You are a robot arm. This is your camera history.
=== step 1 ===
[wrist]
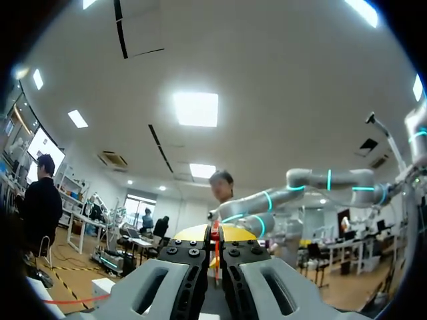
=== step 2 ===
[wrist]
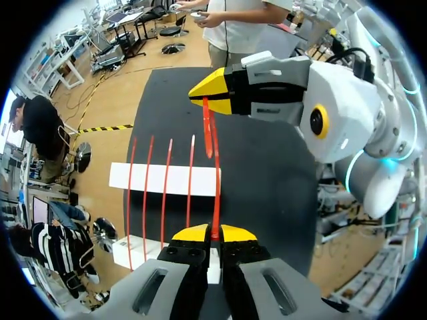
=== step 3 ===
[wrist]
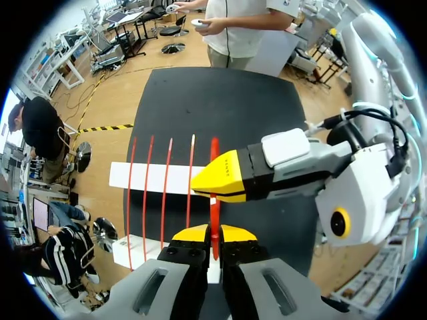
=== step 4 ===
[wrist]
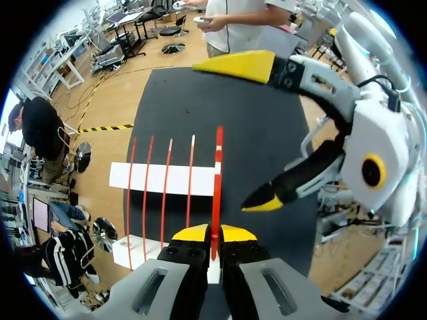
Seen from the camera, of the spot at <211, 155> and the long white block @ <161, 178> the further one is the spot at <211, 155>.
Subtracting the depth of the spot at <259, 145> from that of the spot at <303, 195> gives -0.32 m.
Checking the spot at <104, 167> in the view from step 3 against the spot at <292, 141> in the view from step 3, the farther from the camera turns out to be the spot at <104, 167> in the view from step 3.
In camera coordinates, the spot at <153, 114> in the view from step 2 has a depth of 0.44 m.
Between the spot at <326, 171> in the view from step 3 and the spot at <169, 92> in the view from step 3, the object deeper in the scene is the spot at <169, 92> in the view from step 3.
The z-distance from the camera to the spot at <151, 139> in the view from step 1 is 2.52 m.
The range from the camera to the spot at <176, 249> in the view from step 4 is 0.06 m.
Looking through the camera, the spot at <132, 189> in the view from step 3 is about 0.38 m away.
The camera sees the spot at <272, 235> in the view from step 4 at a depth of 0.39 m.
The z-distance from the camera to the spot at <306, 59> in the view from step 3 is 1.35 m.
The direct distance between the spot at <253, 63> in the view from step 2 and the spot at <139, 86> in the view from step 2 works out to 1.81 m.
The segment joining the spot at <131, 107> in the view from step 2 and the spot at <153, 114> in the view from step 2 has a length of 1.20 m.
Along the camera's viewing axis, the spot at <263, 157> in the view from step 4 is 0.45 m out.
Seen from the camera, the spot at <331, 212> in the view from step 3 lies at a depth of 0.09 m.
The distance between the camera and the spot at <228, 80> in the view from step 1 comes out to 1.45 m.
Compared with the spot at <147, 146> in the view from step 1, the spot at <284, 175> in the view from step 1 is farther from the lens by 0.45 m.
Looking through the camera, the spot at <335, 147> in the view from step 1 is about 2.05 m away.
